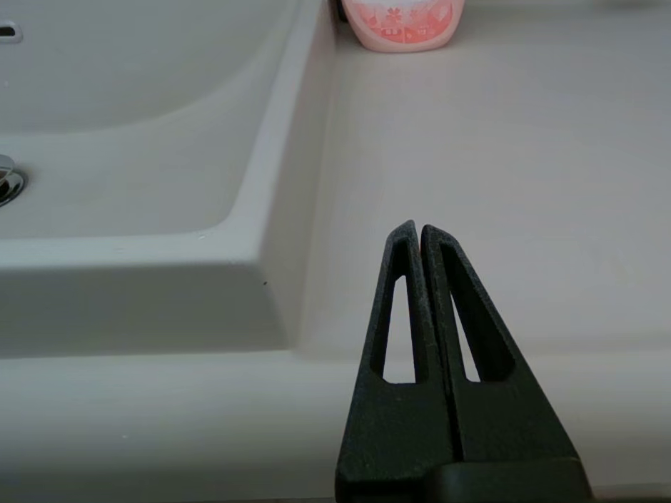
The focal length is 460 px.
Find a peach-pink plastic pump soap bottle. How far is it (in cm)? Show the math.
Location: (402, 22)
Edges: (350, 26), (457, 26)
Size in the image = 457 - 350 = 107 px
True size ≈ 9.0 cm
Distance from the camera = focal length · true size / size in the image = 460 · 9.0 / 107 = 38.7 cm
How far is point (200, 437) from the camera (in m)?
0.174
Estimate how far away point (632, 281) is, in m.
0.226
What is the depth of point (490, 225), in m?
0.254
